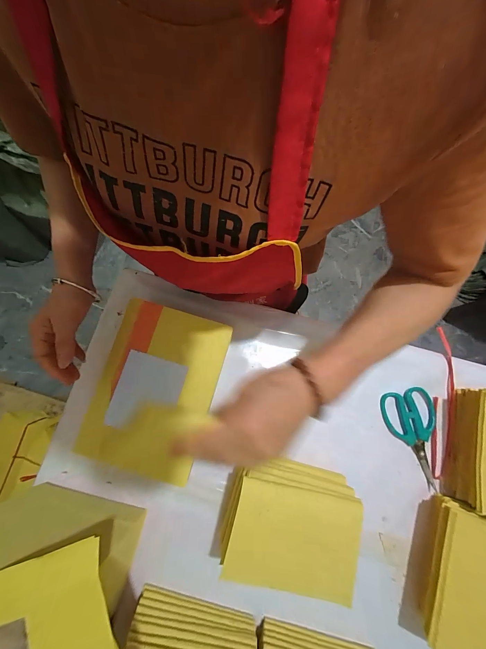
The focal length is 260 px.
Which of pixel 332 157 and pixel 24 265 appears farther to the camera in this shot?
pixel 24 265

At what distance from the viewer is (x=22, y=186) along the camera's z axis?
41.11 inches

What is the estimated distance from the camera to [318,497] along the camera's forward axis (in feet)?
1.125

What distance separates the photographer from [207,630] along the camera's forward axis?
0.343 meters

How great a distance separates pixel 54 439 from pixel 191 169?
45.2 centimetres

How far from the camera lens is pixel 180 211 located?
21.3 centimetres

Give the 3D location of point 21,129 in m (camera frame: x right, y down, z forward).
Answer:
(-0.230, -0.202, 0.271)

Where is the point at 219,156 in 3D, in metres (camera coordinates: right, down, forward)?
(-0.016, -0.113, 0.175)

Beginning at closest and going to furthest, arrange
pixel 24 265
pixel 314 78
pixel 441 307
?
pixel 314 78
pixel 441 307
pixel 24 265

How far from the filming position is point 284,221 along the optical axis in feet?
0.649

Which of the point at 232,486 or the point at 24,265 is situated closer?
the point at 232,486

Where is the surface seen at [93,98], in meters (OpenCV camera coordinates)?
(-0.093, -0.141, 0.163)

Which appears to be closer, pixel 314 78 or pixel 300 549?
pixel 314 78

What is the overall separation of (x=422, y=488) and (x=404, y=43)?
0.532 metres

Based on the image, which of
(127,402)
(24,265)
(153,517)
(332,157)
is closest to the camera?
(332,157)

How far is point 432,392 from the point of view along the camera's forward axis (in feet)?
1.484

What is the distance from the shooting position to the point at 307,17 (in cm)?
11.6

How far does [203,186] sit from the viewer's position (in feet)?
0.633

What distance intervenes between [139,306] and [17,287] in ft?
4.737

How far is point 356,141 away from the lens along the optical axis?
155 mm

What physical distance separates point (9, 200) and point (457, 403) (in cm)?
156.0

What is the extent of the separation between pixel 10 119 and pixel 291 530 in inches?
21.72

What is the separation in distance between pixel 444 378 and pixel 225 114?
512 millimetres
